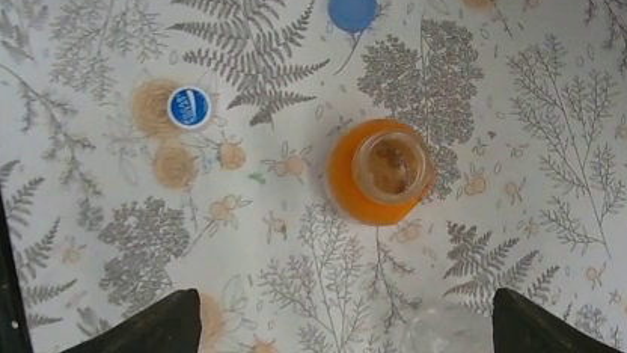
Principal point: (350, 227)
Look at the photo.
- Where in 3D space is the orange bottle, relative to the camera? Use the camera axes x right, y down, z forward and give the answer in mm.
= (17, -28, 314)
